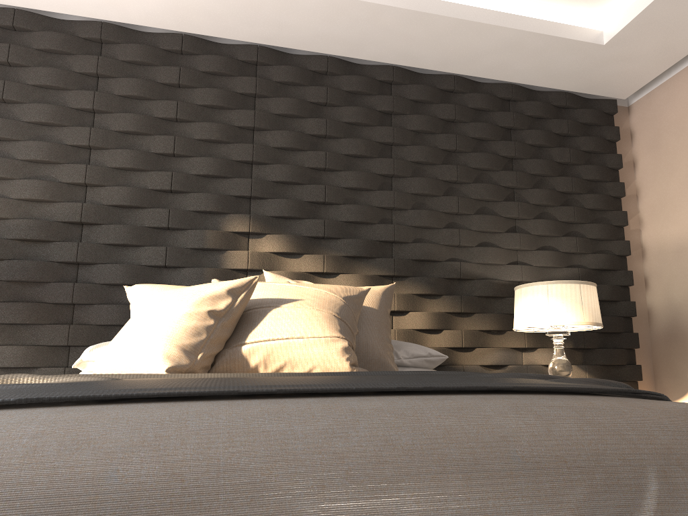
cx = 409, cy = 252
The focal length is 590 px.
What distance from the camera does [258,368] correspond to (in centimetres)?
202

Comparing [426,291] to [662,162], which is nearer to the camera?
[426,291]

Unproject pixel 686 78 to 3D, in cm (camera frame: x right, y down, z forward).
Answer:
(172, -107, 365)

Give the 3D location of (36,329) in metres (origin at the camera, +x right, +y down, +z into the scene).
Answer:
(-1.75, 0.36, 2.77)

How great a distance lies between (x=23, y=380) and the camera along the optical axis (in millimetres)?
1453

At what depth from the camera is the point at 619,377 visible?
12.0 ft

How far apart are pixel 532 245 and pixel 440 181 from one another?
0.70m

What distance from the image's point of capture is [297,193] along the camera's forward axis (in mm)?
3283

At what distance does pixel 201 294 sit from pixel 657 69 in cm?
310

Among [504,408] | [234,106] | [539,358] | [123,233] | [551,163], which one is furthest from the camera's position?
[551,163]

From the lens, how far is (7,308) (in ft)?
8.96

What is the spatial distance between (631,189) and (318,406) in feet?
11.4

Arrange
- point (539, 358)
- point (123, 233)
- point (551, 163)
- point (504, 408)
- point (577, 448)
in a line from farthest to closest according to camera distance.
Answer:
point (551, 163), point (539, 358), point (123, 233), point (504, 408), point (577, 448)

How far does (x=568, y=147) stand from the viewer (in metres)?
3.91

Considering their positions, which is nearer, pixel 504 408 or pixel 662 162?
pixel 504 408

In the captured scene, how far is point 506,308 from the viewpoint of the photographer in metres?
3.51

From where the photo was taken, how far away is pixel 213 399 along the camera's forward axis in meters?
1.15

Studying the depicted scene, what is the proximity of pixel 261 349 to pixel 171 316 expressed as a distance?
31 cm

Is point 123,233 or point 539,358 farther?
point 539,358

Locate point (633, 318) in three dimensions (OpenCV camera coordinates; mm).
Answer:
(1466, 435, 3853)

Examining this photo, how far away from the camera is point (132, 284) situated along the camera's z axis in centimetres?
291

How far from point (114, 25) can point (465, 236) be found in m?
2.23

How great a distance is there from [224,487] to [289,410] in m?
0.21
